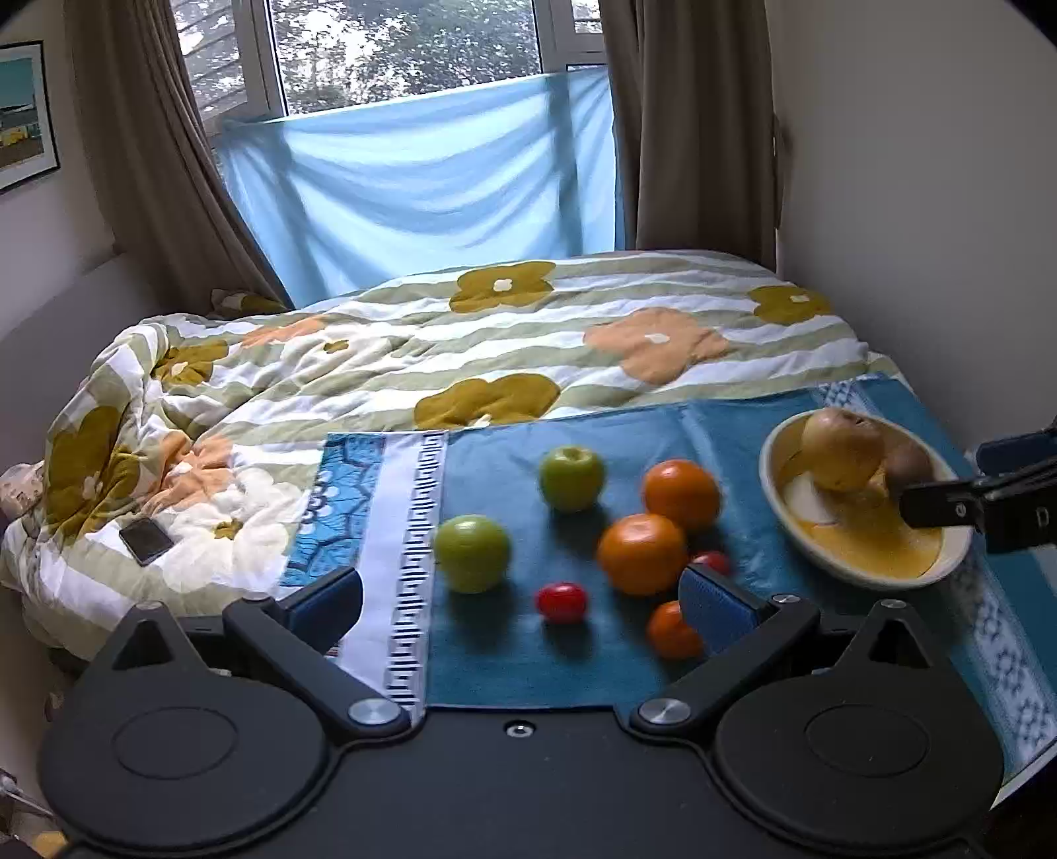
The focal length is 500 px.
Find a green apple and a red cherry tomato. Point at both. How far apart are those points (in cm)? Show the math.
Green apple: at (570, 472), depth ≈ 36.3 cm
Red cherry tomato: at (563, 604), depth ≈ 30.1 cm
Offset in the image plane ≈ 8.2 cm
Depth offset = 36.3 - 30.1 = 6.2 cm
Distance = √(offset in the image plane² + depth offset²) = √(8.2² + 6.2²) = 10.3 cm
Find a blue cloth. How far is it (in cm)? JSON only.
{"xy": [350, 198], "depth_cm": 139.2}
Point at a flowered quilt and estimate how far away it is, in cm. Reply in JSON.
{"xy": [199, 425], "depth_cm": 91.4}
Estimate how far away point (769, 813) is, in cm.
4.0
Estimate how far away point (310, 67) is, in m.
1.09
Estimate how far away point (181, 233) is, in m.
1.26
